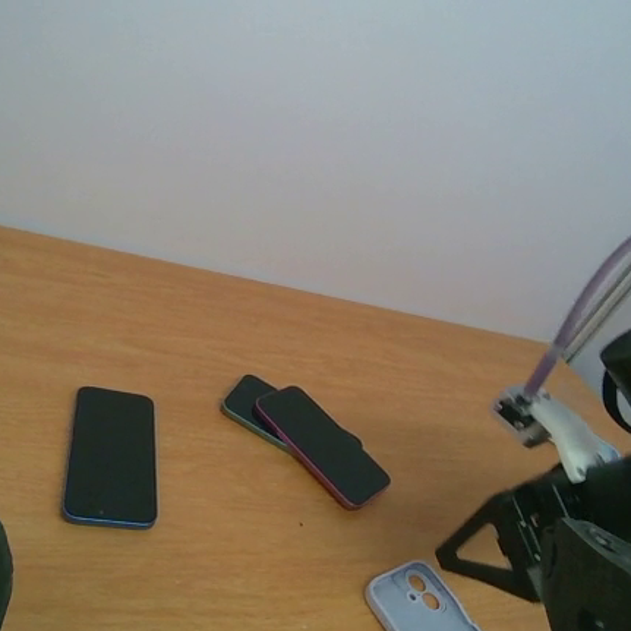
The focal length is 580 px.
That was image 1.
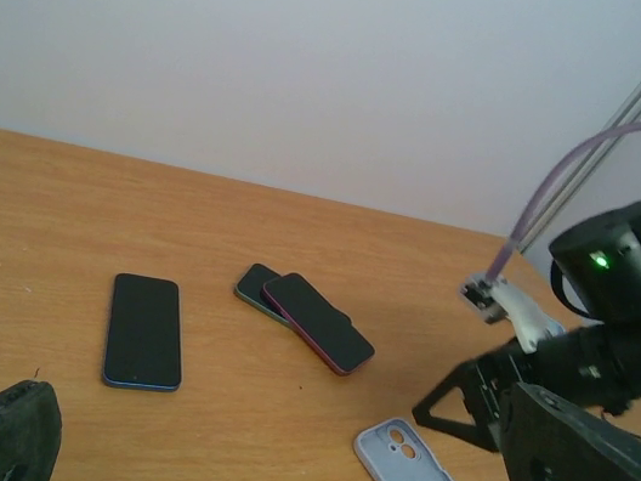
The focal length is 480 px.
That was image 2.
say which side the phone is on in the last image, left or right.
left
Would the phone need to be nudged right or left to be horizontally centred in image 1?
right
